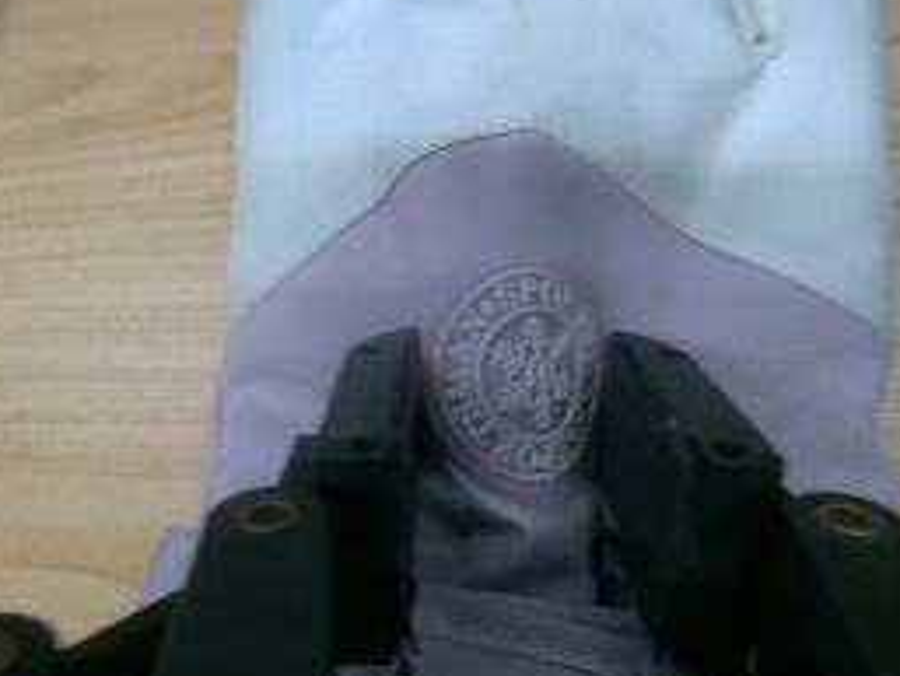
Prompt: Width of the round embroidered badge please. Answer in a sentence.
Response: It's about 2.0 cm across.

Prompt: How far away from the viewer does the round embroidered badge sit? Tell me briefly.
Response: Approximately 9.0 cm.

